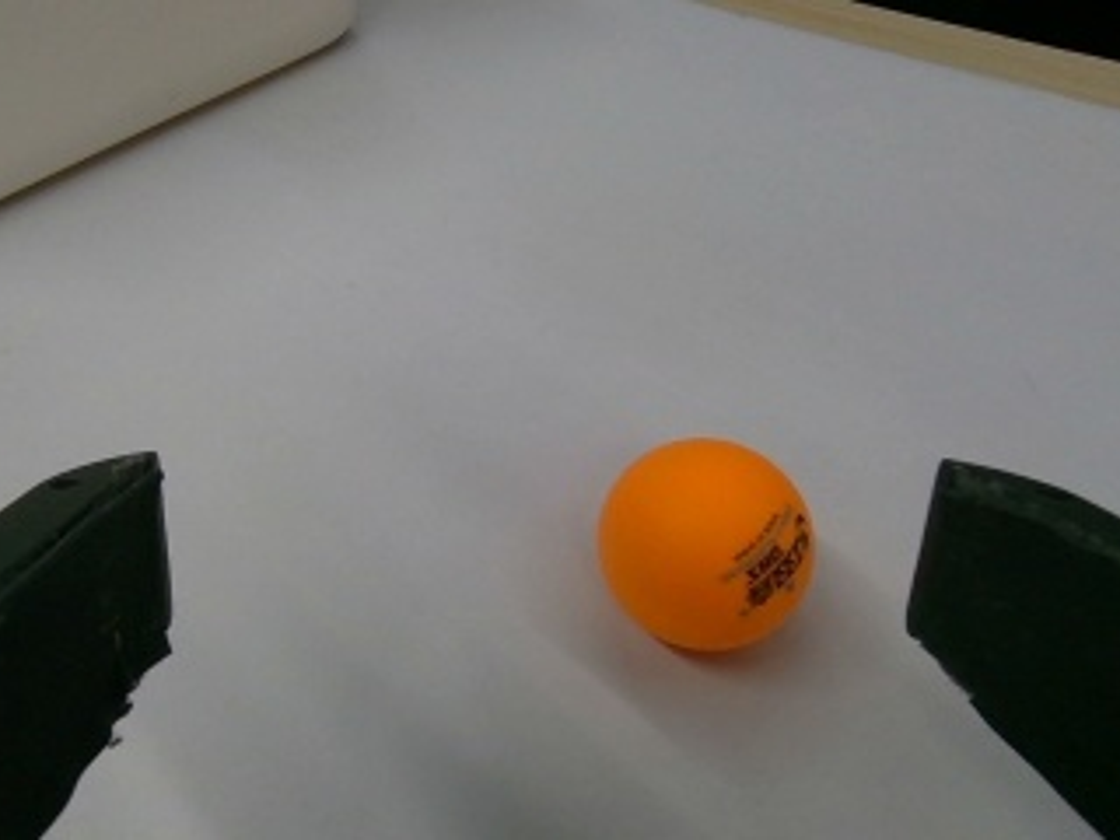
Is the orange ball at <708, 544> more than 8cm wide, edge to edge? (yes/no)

No.

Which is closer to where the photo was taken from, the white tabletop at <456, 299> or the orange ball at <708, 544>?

The orange ball.

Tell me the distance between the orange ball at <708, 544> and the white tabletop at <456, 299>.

Around 0.119m.

